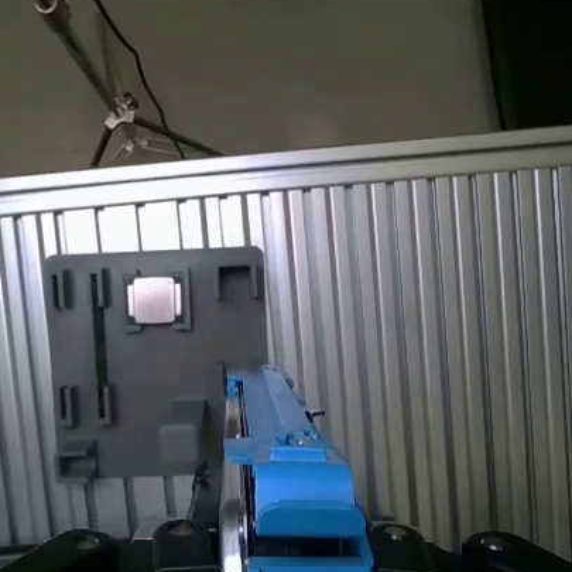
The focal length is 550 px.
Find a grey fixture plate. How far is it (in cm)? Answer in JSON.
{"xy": [92, 390], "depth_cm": 52.6}
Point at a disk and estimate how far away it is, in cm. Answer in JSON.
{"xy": [291, 523], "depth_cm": 10.0}
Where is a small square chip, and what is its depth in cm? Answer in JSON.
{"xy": [157, 301], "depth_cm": 51.2}
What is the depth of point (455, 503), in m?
0.546
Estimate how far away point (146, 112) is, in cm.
129.4
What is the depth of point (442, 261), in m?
0.533
